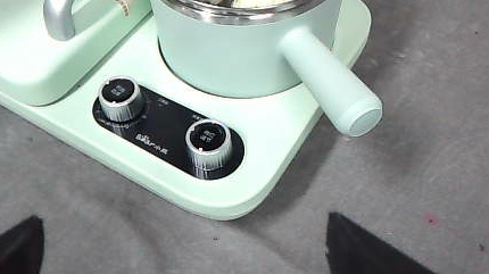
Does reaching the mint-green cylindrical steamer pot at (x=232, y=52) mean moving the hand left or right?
right
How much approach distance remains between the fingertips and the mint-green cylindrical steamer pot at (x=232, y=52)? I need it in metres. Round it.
0.25
